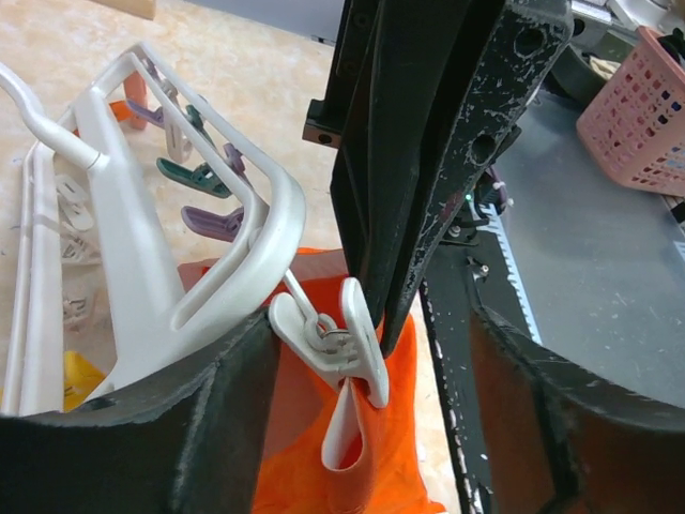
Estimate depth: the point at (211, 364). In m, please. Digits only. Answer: 0.097
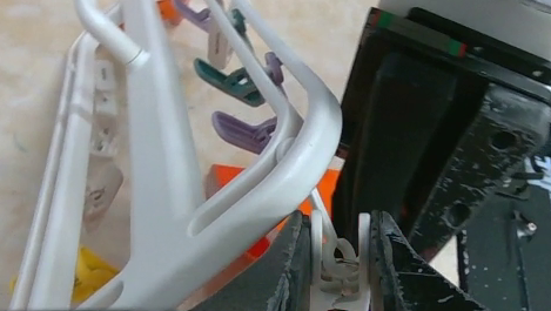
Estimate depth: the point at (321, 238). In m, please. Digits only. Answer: 0.140
